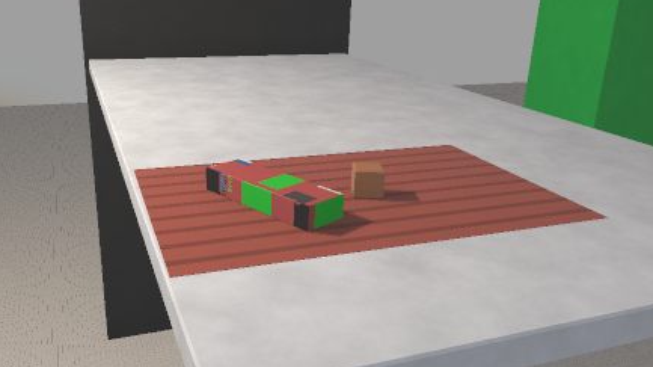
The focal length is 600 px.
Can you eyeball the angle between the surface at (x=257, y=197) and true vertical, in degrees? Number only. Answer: 1
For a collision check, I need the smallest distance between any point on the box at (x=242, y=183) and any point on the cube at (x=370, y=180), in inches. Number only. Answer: 1.9
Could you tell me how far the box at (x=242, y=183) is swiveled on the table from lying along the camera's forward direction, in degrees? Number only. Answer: 50
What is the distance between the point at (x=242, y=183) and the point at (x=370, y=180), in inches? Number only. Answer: 5.1
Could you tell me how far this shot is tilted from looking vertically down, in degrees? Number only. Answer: 71
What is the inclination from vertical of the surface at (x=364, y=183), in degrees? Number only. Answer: 0
